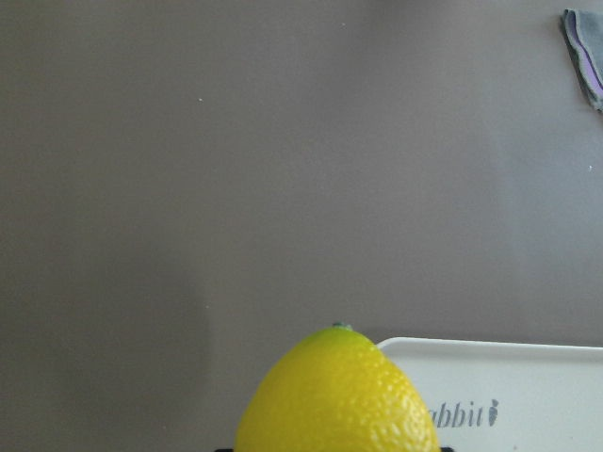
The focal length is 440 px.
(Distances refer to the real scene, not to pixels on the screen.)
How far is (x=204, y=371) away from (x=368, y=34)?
0.938ft

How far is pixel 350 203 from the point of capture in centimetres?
30.1

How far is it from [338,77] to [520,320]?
22.9 cm

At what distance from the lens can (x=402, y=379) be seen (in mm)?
127

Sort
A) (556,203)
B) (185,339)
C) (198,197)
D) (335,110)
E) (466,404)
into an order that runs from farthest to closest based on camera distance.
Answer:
(556,203) → (335,110) → (466,404) → (198,197) → (185,339)

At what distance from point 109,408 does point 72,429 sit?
18mm

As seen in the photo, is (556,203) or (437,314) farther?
(556,203)

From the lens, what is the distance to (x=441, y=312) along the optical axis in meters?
0.304

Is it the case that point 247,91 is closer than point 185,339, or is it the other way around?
point 185,339

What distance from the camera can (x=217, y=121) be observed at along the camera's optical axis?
0.280 metres

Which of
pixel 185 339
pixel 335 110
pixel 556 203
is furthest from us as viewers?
pixel 556 203

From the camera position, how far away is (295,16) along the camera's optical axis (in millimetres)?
332

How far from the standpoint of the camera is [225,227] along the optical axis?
262 mm

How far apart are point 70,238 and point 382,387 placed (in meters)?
0.181

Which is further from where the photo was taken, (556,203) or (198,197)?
(556,203)

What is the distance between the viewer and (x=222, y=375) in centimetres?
23.6

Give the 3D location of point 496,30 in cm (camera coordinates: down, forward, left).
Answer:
(-19.4, 42.8, -19.0)

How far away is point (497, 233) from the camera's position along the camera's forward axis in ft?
1.141

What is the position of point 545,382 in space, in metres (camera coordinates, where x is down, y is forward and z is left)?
(0.113, 0.319, -0.178)

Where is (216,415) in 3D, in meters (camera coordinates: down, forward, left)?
(0.098, 0.229, 0.045)

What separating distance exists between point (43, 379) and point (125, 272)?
0.061 m

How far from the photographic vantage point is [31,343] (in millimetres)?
207

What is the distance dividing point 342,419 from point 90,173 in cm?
19.6
